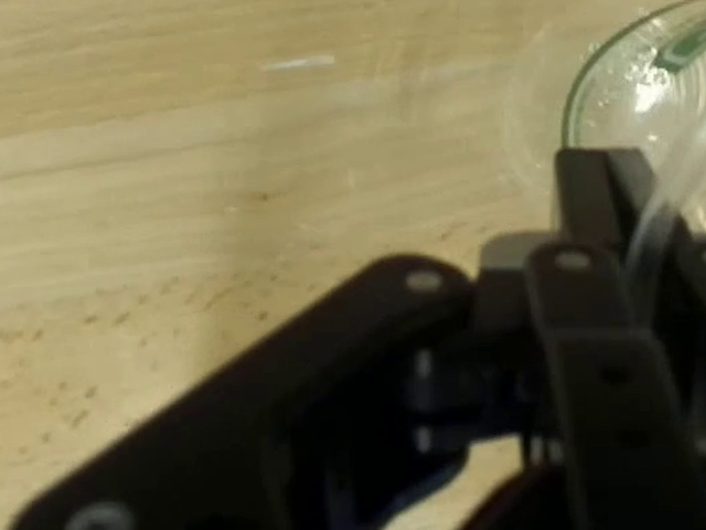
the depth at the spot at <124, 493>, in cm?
9.0
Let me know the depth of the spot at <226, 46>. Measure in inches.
9.3
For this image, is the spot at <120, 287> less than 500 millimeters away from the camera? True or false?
true
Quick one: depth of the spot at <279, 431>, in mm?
96
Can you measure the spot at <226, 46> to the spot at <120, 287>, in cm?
6.7
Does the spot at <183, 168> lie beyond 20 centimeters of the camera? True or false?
true
